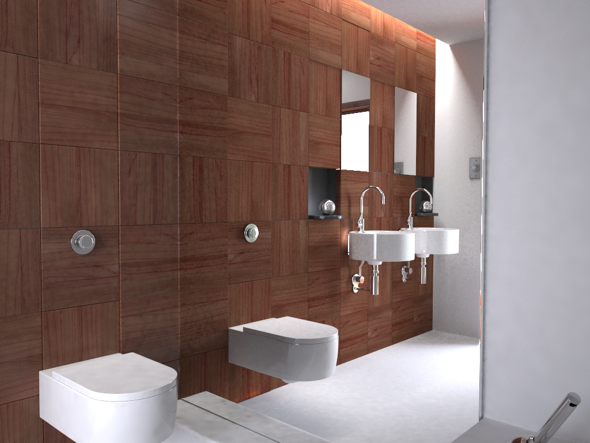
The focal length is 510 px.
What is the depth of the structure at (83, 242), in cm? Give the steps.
Edges: (82, 229), (82, 254)
Real size ≈ 9.7 cm
Size in the image = 254 − 229 = 25 px
Depth = focal length × real size / size in the image = 510 × 9.7 / 25 = 197.9 cm
